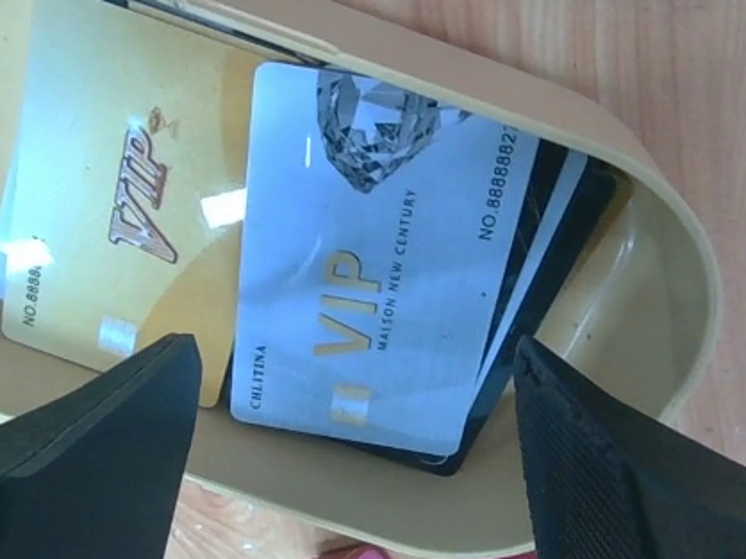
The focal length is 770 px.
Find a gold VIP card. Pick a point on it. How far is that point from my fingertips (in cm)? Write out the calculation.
Where the fingertips would meet: at (348, 350), depth: about 14.9 cm
Gold VIP card: at (125, 191), depth: about 16.0 cm
Ahead = object depth - fingertip depth = 16.0 - 14.9 = 1.1 cm
Right of the fingertips: about -4.7 cm
Down from the fingertips: about -3.1 cm
Total distance = sqrt(ahead^2 + right^2 + down^2) = sqrt(1.1^2 + (-4.7)^2 + (-3.1)^2) = 5.7 cm
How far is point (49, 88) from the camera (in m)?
0.152
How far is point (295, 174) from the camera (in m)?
0.150
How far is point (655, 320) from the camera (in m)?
0.162
